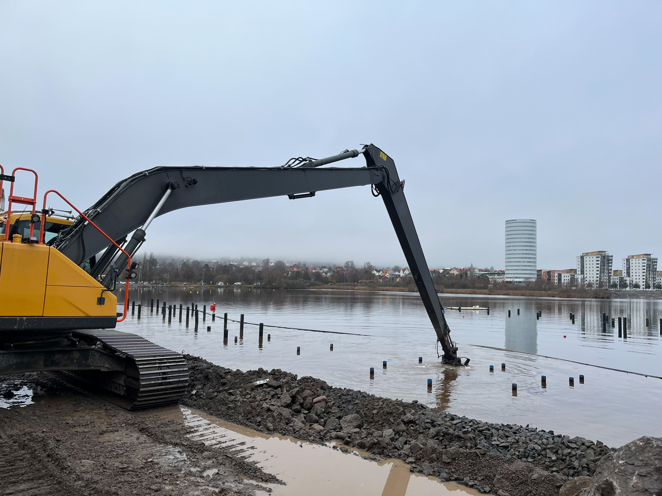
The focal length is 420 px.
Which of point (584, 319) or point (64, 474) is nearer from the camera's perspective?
point (64, 474)

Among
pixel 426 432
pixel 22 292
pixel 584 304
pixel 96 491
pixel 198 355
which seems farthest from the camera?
pixel 584 304

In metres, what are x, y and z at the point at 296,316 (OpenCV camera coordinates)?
(-3.14, 6.15, 37.91)

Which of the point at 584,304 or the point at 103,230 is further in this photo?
the point at 584,304

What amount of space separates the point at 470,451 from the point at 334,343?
1589cm

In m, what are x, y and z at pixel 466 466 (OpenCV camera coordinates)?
(2.01, 3.25, 6.26)

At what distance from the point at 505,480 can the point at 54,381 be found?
10115 millimetres

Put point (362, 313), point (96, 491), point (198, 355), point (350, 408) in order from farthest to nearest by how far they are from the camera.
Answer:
point (362, 313) → point (198, 355) → point (350, 408) → point (96, 491)

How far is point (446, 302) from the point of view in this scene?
64438mm

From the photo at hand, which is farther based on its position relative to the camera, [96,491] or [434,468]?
[434,468]

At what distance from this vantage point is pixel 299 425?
785 cm

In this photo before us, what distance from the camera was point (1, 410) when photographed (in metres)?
7.76

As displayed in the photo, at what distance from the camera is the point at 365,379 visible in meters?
14.0

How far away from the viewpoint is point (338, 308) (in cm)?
4975

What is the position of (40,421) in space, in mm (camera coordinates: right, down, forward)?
(-4947, 2968, 7184)

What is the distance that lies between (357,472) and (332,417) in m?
2.37

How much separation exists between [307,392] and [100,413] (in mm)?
4090

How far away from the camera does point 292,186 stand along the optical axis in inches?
383

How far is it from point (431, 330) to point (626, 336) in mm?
14017

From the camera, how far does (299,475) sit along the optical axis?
5867 millimetres

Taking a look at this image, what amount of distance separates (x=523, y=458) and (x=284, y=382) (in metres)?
5.39

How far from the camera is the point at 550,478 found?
5.74m

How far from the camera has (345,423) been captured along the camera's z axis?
7.98 m
